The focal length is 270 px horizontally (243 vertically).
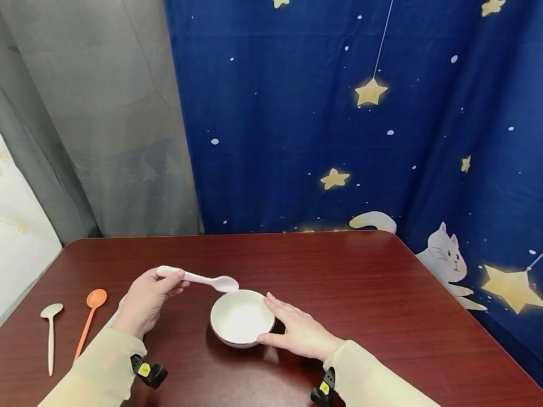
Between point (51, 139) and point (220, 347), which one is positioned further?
point (51, 139)

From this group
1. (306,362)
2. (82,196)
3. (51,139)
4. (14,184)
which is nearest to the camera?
(306,362)

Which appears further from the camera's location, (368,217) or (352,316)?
(368,217)

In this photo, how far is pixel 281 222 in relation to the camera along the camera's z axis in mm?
823

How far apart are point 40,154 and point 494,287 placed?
107.8 centimetres

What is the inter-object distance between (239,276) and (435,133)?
625 mm

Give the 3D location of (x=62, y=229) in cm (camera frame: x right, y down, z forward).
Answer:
(-59.3, 8.0, 70.5)

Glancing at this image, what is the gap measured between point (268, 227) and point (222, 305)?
35.1 cm

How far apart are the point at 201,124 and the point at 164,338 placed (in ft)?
1.66

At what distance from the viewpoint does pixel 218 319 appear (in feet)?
1.60

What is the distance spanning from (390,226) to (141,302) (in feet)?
2.46

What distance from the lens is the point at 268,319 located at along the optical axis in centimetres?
50.5

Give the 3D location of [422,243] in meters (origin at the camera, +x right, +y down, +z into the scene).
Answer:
(0.421, 0.124, 0.794)

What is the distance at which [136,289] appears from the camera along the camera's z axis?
1.344 feet

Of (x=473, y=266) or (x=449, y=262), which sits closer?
(x=473, y=266)

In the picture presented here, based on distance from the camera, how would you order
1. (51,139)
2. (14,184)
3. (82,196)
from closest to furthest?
(14,184) < (51,139) < (82,196)

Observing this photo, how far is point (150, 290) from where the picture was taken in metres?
0.41

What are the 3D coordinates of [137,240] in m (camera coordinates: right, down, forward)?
(-0.406, 0.124, 0.773)

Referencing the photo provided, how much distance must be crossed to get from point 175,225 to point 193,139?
1.009 feet

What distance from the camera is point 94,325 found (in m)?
0.52

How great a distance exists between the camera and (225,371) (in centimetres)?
47.2

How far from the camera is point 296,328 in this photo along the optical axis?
0.46 metres

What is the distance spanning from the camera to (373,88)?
0.62 m
